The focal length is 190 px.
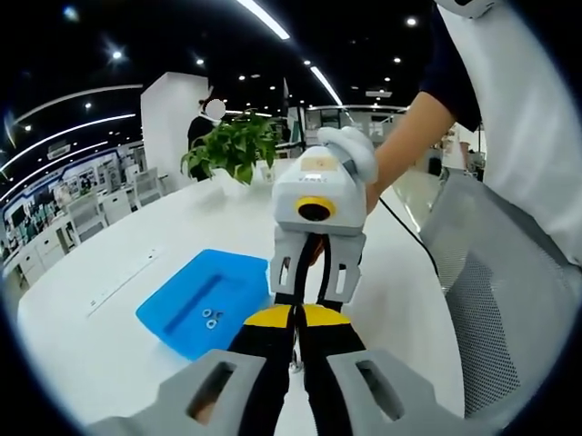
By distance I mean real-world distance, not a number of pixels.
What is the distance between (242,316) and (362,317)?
0.483 feet

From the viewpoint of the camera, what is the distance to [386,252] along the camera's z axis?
325 mm

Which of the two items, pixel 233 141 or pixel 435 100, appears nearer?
pixel 435 100

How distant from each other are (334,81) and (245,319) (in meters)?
5.31

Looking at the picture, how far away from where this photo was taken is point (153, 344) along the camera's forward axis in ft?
0.53

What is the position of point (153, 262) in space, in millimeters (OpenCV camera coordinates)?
(-323, 99, 342)

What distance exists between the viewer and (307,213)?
0.14 meters

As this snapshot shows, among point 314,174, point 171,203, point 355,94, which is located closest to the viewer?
point 314,174

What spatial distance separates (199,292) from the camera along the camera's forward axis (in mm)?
260

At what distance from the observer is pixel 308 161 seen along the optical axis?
0.13 meters

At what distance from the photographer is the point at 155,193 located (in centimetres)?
217.7

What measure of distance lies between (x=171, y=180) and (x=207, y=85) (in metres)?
2.00

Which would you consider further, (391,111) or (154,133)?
(391,111)

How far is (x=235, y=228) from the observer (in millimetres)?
476

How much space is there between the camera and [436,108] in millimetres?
182

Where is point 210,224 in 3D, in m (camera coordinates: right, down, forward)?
(-0.240, 0.018, 0.508)

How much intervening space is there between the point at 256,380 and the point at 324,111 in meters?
5.91
